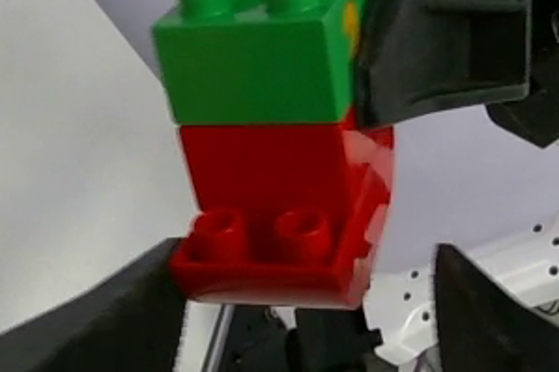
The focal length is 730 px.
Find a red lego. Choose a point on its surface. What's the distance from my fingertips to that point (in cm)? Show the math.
Where the fingertips would meet: at (306, 254), depth ~ 14.9 cm
Red lego: at (294, 199), depth ~ 13.3 cm
Forward = object depth - fingertip depth = 13.3 - 14.9 = -1.6 cm
Right of the fingertips ~ -0.2 cm
Down from the fingertips ~ -1.2 cm
Distance = sqrt(forward**2 + right**2 + down**2) = sqrt((-1.6)**2 + (-0.2)**2 + (-1.2)**2) = 2.0 cm
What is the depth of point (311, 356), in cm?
58.4
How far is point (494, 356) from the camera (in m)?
0.089
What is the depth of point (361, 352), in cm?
56.2
